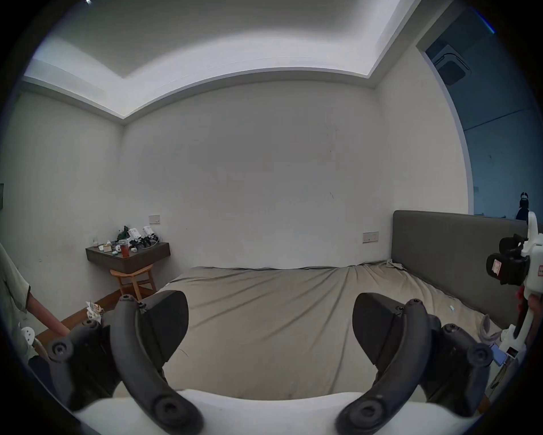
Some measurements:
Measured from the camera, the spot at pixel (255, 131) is 4.4 ft away.
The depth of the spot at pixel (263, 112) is 4.3 ft.
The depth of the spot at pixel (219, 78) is 3.8 ft.
